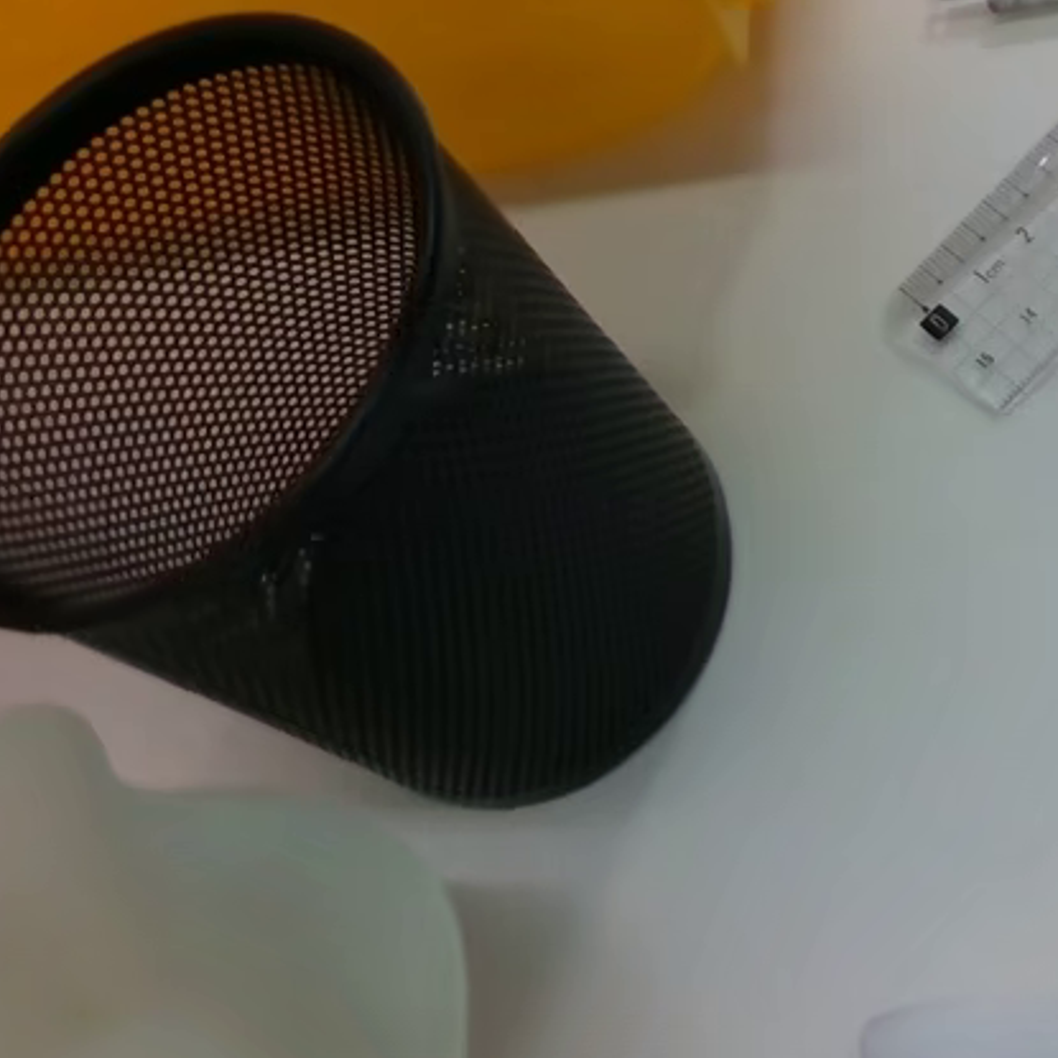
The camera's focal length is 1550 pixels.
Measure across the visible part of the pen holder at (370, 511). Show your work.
True size ~ 7.7 cm
Opposite edges: (216, 700), (433, 136)
Size in the image = sqrt((433 - 216)**2 + (700 - 136)**2) = 604 px
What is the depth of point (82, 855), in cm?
23.2
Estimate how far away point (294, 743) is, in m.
0.280
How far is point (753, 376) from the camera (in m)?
0.274
